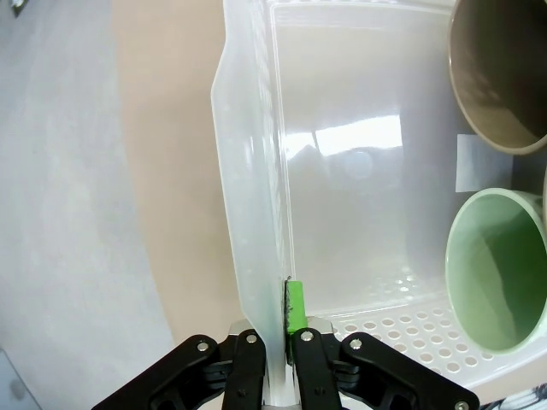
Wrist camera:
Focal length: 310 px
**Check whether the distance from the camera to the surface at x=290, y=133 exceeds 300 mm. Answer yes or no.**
no

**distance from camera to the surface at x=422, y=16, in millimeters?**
It's 160 mm away.

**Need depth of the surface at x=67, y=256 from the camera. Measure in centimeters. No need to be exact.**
136 cm or so.

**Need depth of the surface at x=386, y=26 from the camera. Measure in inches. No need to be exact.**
6 in, roughly.

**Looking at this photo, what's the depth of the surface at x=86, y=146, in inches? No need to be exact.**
The surface at x=86, y=146 sits about 46 in away.

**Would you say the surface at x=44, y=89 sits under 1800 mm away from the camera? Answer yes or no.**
yes

